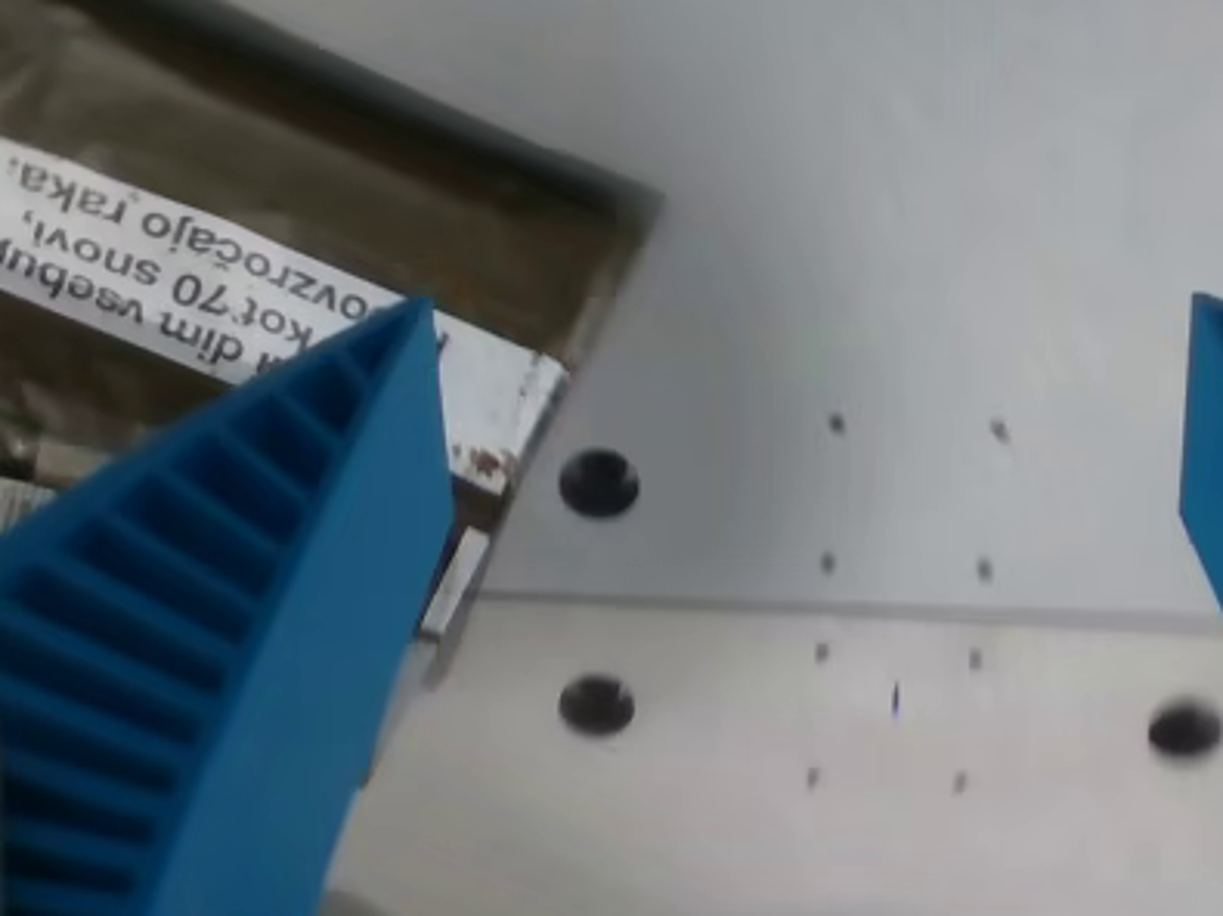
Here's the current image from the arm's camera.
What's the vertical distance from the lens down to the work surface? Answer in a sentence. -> It's 14 inches up.
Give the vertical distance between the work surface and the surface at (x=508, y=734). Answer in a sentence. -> Its height is 0 inches.
